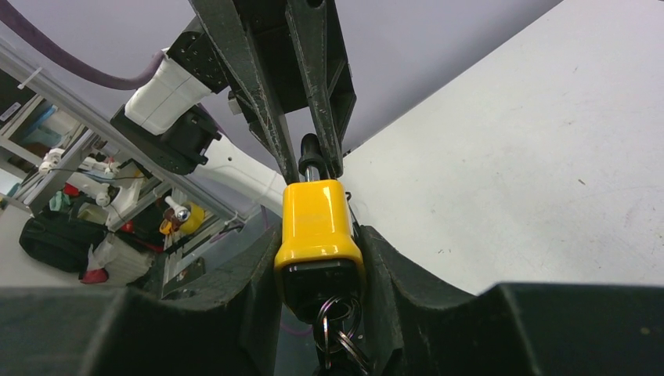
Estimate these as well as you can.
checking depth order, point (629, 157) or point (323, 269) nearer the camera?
Point (323, 269).
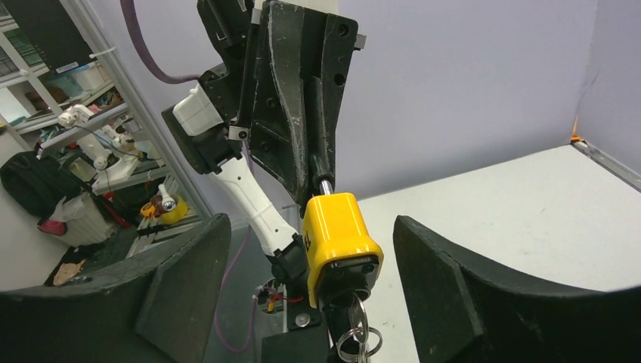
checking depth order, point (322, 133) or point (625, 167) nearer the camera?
Point (322, 133).
